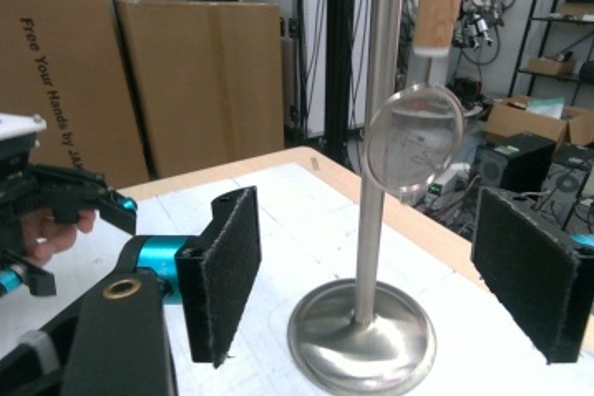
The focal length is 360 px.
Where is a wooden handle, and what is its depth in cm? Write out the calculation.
Pixel: (437, 20)
Edges: (417, 24), (451, 29)
Size in pixels = sqrt((451 - 417)^2 + (29 - 24)^2) = 34 px
Real size: about 1.8 cm
Distance = focal length * real size / size in pixels = 360 * 1.8 / 34 = 19.1 cm
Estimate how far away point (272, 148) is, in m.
2.243
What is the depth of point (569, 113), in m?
2.516
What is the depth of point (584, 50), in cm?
283.8
